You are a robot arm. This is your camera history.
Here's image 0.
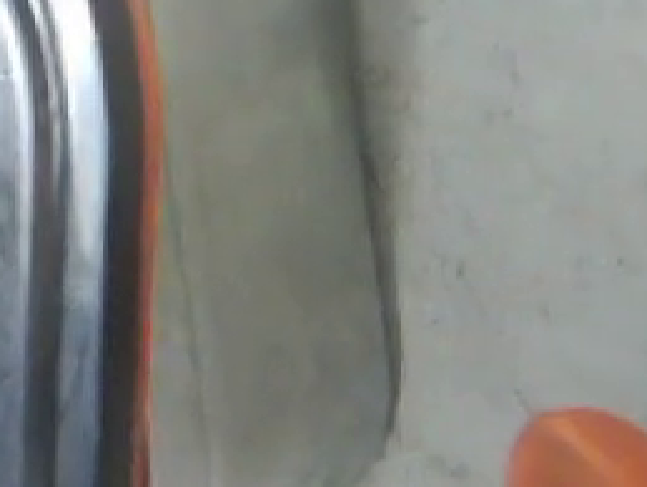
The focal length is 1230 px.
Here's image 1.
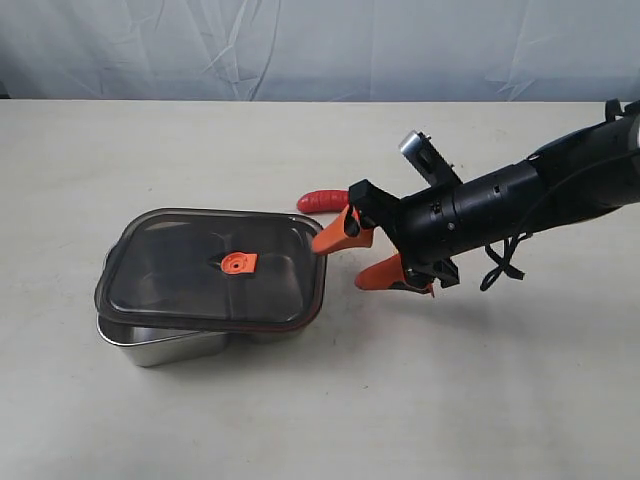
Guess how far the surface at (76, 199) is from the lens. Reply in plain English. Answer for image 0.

Estimated at 5 in.

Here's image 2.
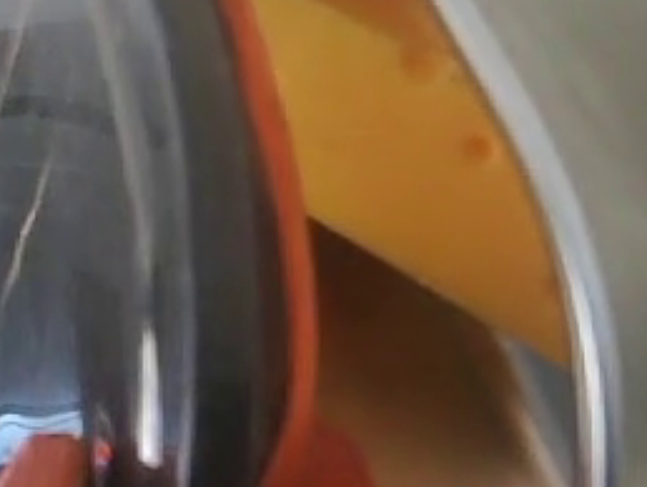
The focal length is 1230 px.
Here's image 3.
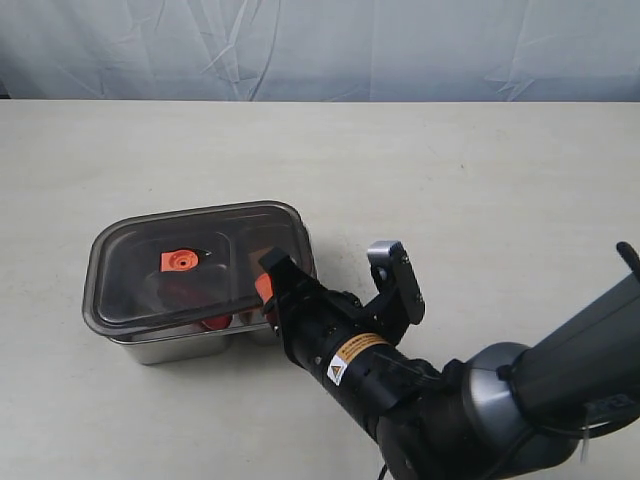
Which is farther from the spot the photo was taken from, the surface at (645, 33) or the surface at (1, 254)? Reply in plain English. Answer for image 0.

The surface at (645, 33), by depth.

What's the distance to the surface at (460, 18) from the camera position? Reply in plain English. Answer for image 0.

Maybe 7 in.

